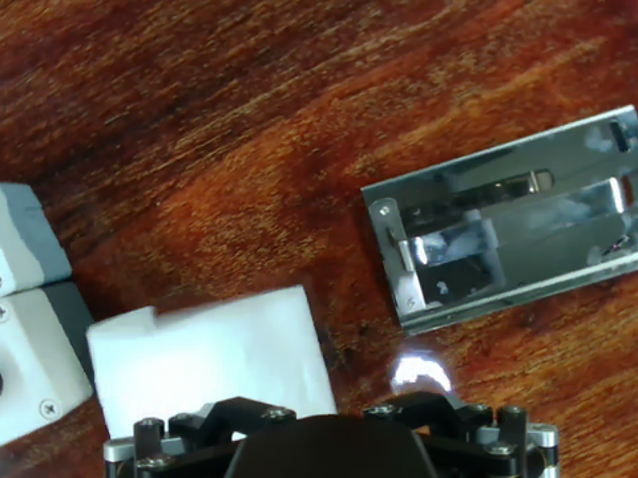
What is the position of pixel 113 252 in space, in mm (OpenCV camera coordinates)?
(-139, 9, 410)

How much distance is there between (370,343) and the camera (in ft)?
1.327

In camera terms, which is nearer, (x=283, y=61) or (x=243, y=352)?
(x=243, y=352)

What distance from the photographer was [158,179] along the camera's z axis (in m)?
0.405

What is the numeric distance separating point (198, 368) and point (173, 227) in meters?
0.115

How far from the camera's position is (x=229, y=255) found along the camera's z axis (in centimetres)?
40.6

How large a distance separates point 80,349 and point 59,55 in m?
0.193

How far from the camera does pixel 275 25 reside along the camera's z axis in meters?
0.394

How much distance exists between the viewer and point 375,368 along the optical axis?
405 millimetres

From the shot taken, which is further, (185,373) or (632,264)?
(632,264)

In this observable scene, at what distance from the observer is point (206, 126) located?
401 mm

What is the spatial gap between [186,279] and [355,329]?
0.391ft

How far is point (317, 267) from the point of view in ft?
1.322

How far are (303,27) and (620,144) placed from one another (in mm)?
216

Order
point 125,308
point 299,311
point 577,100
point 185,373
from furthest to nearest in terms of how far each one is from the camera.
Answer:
point 125,308 > point 577,100 > point 299,311 > point 185,373

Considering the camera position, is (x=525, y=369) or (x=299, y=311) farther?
(x=525, y=369)

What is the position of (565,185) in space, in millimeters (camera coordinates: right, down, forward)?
(159, -35, 385)

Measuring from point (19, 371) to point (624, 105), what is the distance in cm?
39.7

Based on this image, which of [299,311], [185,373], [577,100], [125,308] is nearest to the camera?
[185,373]

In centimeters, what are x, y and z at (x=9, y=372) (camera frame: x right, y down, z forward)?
(-16.9, 7.3, 33.3)

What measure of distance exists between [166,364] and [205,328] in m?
0.028

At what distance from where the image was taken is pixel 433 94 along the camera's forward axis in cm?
39.1

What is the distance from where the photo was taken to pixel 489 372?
40.1 centimetres
